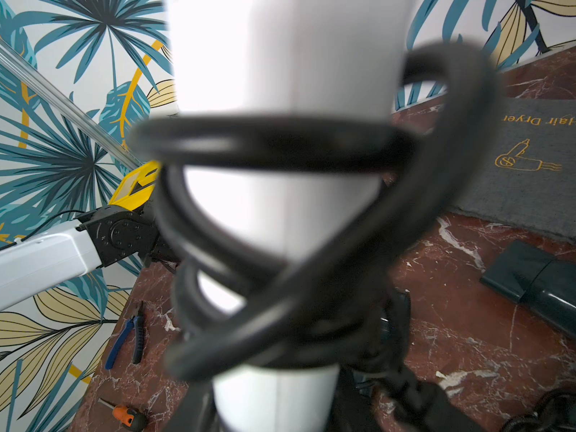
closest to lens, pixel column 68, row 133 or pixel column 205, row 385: pixel column 205, row 385
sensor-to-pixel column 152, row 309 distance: 0.616 m
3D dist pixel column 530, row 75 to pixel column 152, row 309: 0.952 m
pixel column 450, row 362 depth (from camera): 0.314 m
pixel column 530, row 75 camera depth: 0.489 m
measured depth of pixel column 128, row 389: 0.508 m
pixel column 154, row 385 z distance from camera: 0.486 m
